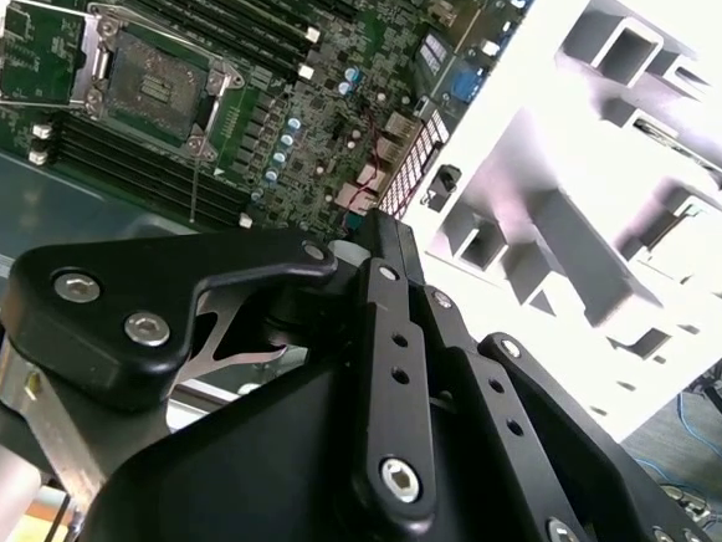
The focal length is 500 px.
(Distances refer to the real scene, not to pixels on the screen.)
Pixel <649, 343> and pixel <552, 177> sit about 165 mm from each other.
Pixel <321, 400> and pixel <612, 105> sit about 342 mm from each other.
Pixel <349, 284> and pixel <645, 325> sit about 212 mm from each other.
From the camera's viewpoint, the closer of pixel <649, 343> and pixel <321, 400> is pixel <321, 400>.
